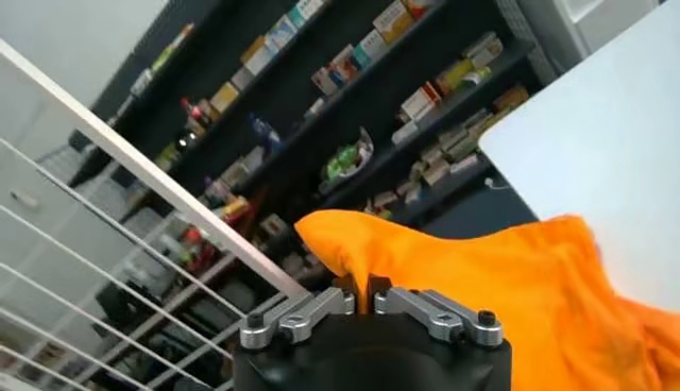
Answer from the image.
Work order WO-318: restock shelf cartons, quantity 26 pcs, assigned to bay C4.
Input: In this photo, does point 234,53 lie less than 3 meters from the point the shot was taken from? Reply YES or NO.
Output: YES
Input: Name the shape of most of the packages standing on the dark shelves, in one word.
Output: Rectangular
Input: Which of point 414,92 and point 145,206 is at the greater distance from the camera? Answer in a sentence.
Output: Of point 414,92 and point 145,206, the one farther from the camera is point 145,206.
Input: What's the as-the-crow-flies distance from point 145,206 to the table seen at 606,128? Measure in metres. Answer in a sentence.
Output: Between point 145,206 and the table seen at 606,128, the distance is 2.35 meters.
Input: From where this photo was taken, how far away is the table seen at 606,128? Measure in metres. Answer in a sentence.
Output: Measured from the camera, the table seen at 606,128 is 0.42 meters away.
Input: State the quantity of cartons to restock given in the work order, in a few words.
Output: 26 pcs
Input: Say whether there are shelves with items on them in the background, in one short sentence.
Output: Yes, there are shelves with items on them in the background.
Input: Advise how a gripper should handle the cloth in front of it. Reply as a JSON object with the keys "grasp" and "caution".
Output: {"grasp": "pinch a raised fold between the jaws", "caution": "lift slowly so the fabric doesn't snag or slip"}
